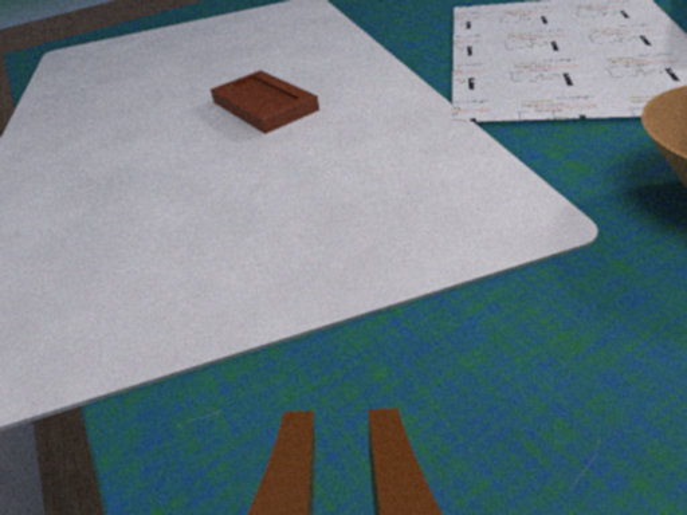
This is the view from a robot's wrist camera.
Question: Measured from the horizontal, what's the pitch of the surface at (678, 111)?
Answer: 51 degrees

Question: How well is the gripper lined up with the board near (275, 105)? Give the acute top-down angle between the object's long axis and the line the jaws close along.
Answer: 54 degrees

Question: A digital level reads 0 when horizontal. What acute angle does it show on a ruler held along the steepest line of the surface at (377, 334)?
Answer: 0 degrees

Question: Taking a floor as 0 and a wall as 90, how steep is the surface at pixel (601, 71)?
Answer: 0 degrees

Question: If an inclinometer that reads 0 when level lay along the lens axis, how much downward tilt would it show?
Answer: 41 degrees

